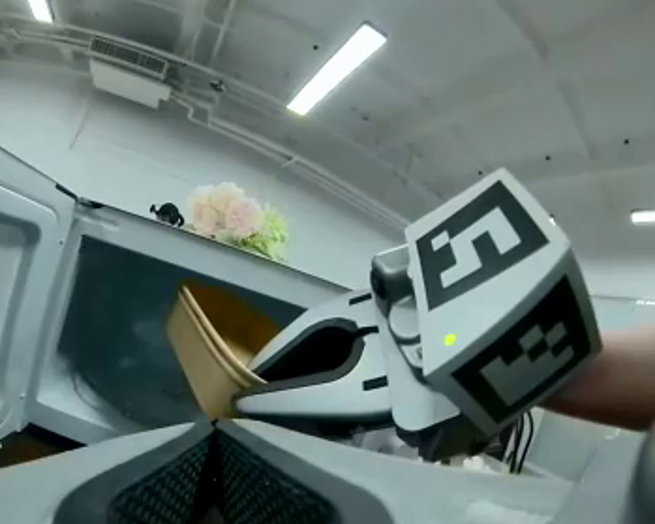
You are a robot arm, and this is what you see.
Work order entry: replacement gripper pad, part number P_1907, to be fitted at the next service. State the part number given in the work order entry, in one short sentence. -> The part number is P_1907.
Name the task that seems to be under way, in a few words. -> Moving a container at a microwave
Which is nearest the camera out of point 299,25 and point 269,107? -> Point 299,25 sits closer.
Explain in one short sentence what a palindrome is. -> A palindrome is a word or phrase that reads the same forwards and backwards.
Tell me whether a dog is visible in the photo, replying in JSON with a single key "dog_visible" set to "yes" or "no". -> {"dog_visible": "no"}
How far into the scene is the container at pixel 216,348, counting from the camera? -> About 0.19 m from the camera.
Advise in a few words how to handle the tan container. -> Grip the rim firmly, keep it level
